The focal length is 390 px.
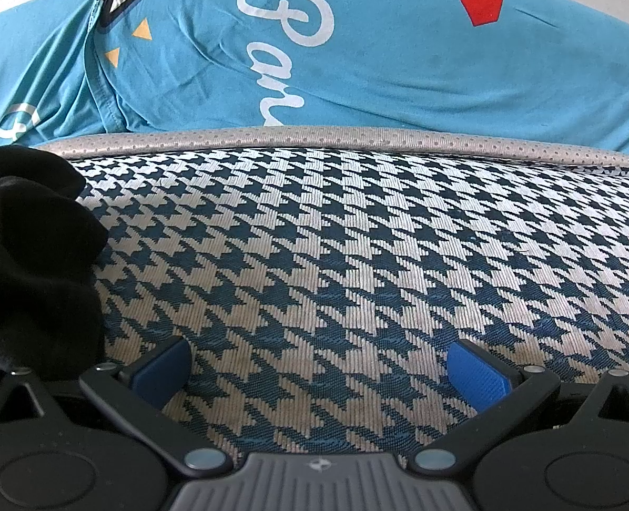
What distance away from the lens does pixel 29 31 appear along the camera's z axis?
10.80 inches

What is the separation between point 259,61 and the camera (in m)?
0.296

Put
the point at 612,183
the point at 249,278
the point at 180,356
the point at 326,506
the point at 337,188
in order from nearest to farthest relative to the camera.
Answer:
the point at 326,506 → the point at 180,356 → the point at 249,278 → the point at 337,188 → the point at 612,183

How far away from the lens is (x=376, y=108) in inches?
12.11

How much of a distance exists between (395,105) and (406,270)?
18.2 centimetres

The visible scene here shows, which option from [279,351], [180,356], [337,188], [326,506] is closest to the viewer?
[326,506]

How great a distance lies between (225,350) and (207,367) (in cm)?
1.0

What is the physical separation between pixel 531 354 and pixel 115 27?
1.289ft

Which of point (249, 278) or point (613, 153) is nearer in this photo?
point (249, 278)

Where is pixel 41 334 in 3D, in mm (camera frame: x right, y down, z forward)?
(-97, 28, 113)

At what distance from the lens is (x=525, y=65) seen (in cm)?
29.4

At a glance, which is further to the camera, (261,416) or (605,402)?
(261,416)

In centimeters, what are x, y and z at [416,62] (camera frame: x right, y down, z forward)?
(8.6, -16.3, 29.5)

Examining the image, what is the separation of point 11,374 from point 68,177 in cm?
14.3

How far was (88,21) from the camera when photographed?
273 millimetres

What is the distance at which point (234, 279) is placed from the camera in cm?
18.0

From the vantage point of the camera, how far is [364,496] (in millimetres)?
49

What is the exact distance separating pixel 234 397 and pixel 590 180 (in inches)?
12.79

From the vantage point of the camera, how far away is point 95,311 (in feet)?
0.478

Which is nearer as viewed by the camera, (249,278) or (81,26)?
(249,278)

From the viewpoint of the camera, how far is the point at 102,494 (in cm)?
4.4

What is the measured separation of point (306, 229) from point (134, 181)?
134 millimetres

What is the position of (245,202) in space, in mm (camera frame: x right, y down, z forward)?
(-40, -31, 227)
